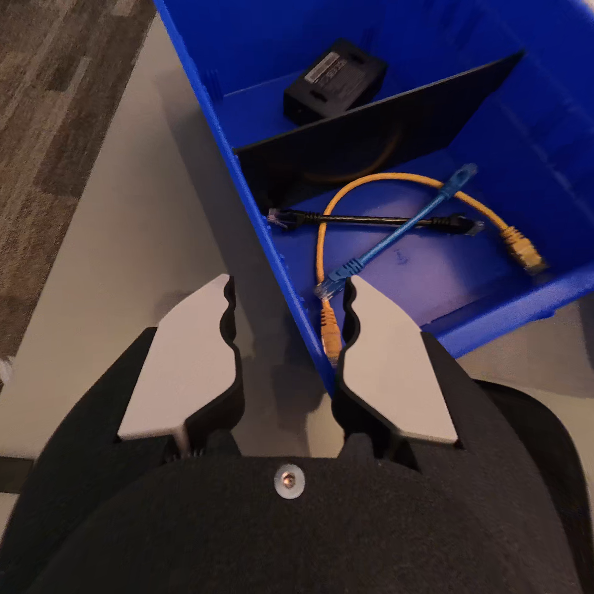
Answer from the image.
### How far from the camera would you say the black divider at 381,137 is? In cm, please. Roughly is fine.
18 cm

### What is the depth value of the blue bin at 543,89? In cm, please. Roughly is fine.
17 cm

### From the camera's point of view, is the pale bench at 118,251 more than 50 cm away? Answer yes or no.
No

### In the actual world, the black divider at 381,137 is how far from the black switch at 334,83? In cm, please. Roughly is fine.
8 cm

### From where this photo was taken, how far away is point 139,466? In cm, please. Roughly is fine.
5 cm

